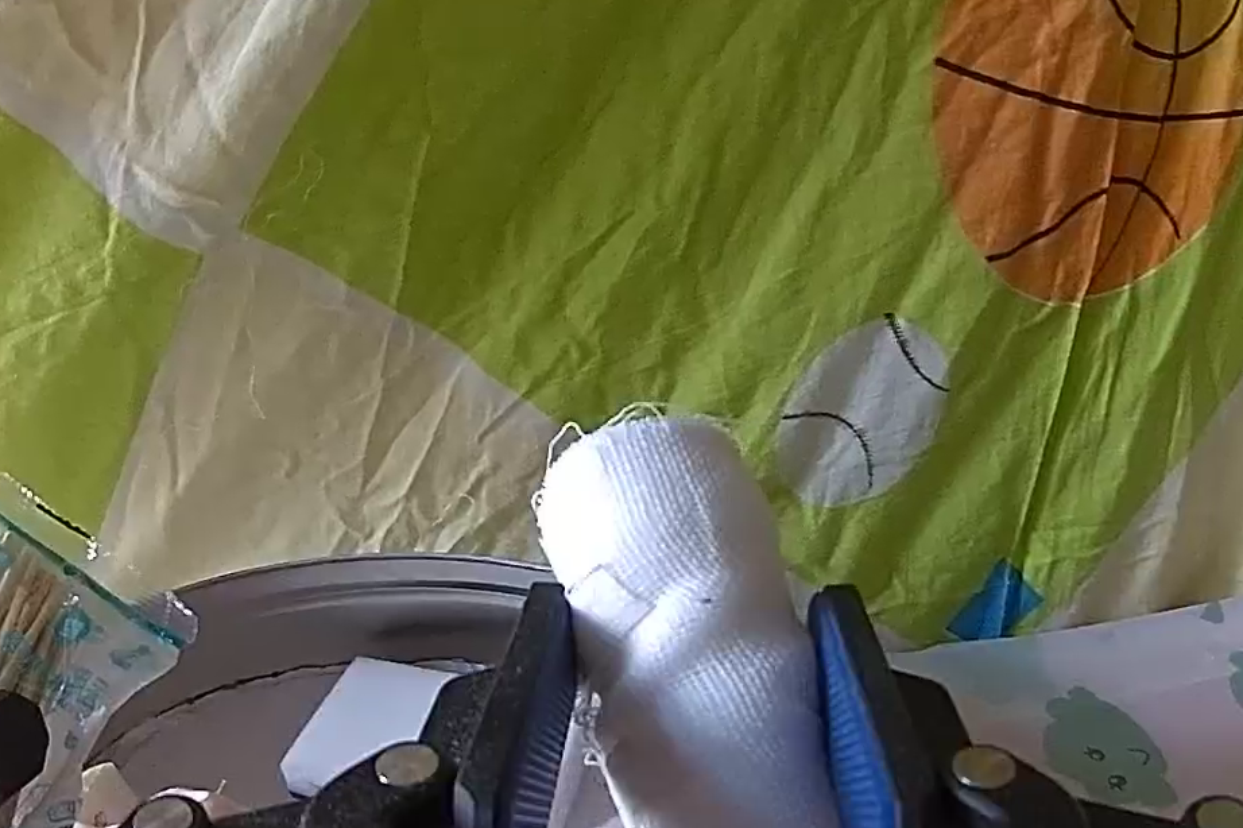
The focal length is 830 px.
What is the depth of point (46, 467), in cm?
25.5
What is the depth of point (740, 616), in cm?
11.1
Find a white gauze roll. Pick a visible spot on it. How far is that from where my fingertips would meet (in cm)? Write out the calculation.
Where the fingertips would meet: pixel (693, 622), depth ≈ 12.9 cm
White gauze roll: pixel (651, 515), depth ≈ 11.9 cm
Forward = object depth − fingertip depth = 11.9 − 12.9 = -1.0 cm
Right of the fingertips ≈ -0.6 cm
Down from the fingertips ≈ -1.9 cm
Straight-line distance = √(forward² + right² + down²) = √((-1.0)² + (-0.6)² + (-1.9)²) = 2.2 cm
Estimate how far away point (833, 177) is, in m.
0.256
